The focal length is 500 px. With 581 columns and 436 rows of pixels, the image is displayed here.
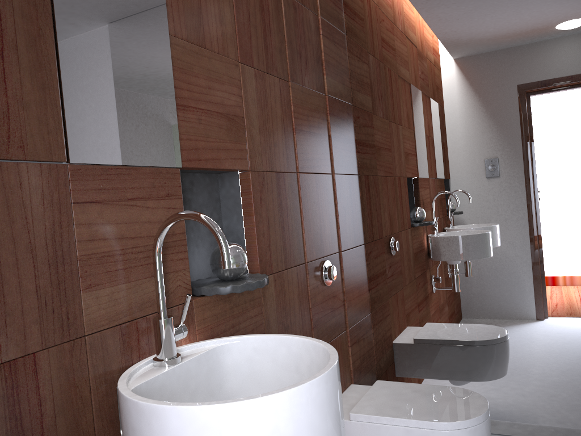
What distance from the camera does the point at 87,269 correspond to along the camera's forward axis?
0.94 metres

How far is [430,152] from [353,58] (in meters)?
0.55

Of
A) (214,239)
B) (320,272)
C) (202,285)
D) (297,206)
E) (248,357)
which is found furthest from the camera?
(320,272)

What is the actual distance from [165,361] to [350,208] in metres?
1.31

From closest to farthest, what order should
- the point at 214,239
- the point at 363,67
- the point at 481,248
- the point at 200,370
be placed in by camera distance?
the point at 200,370
the point at 214,239
the point at 481,248
the point at 363,67

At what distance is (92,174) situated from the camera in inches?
38.0

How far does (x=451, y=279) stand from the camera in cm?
214

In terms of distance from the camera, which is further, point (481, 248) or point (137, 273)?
point (481, 248)

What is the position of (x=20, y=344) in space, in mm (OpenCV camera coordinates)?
(-436, 204, 812)

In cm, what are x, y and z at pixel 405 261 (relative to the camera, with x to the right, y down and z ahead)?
(51, 19, 223)

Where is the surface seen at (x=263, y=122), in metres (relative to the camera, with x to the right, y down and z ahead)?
(-0.08, -0.30, 1.57)

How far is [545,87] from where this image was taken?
76.3 inches

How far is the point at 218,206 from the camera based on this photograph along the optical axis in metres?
1.52

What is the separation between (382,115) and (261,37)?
2.68ft

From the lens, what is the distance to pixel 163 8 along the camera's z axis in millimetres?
1180

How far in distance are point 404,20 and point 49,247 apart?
1.82 meters

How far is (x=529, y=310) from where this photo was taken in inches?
79.2

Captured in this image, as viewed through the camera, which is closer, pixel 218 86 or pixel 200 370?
pixel 200 370

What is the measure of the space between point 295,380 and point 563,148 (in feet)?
4.75

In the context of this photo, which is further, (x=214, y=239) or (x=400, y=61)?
(x=400, y=61)

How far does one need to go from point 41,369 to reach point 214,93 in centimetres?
80

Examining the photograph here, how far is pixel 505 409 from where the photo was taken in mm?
2076

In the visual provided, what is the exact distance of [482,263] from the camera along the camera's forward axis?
2.08 m
